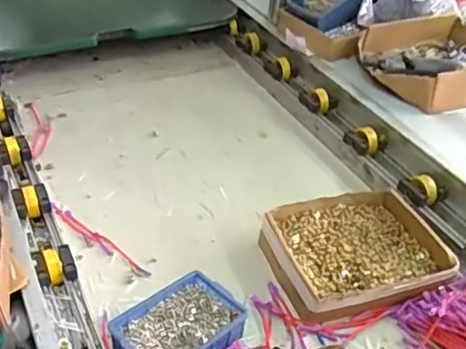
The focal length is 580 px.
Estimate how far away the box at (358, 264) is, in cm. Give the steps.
Edges: (272, 273), (432, 228)
Real size ≈ 23.0 cm
Apparent size = √((432 − 272)² + (273 − 228)²) = 166 px
Depth = focal length × real size ÷ apparent size = 580 × 23.0 ÷ 166 = 80.4 cm
